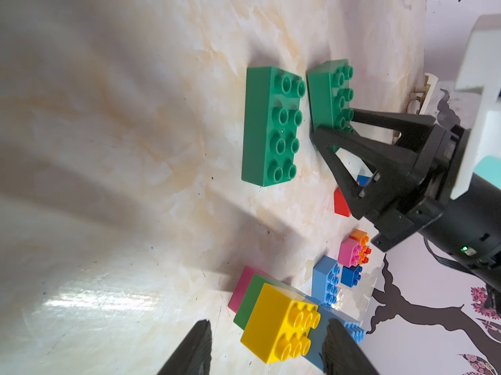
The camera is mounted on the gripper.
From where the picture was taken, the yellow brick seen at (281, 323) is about twelve centimetres away.
